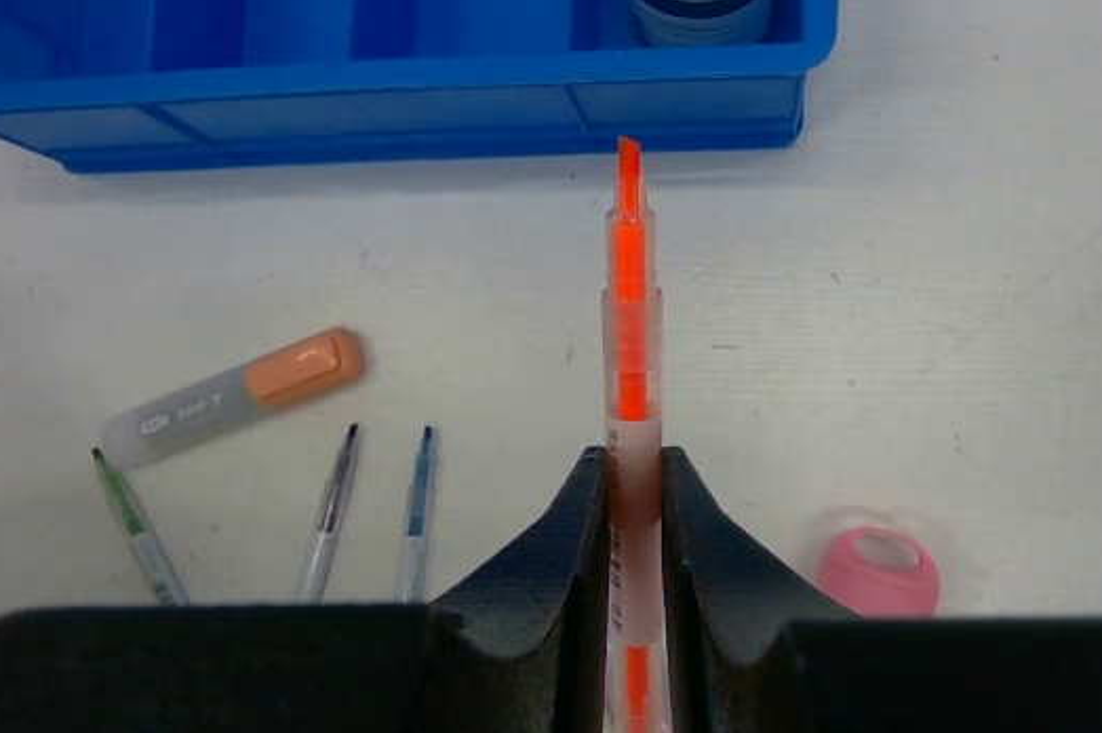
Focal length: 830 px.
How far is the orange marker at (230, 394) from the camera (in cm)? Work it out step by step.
Physical size ≈ 2.3 cm
Edge pixels: (222, 374), (243, 425)
Size in pixels = √((243 − 222)² + (425 − 374)²) = 55 px
Depth = focal length × physical size ÷ size in pixels = 830 × 2.3 ÷ 55 = 34.7 cm
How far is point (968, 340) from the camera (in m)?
0.323
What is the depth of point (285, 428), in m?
0.352
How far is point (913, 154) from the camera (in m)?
0.334
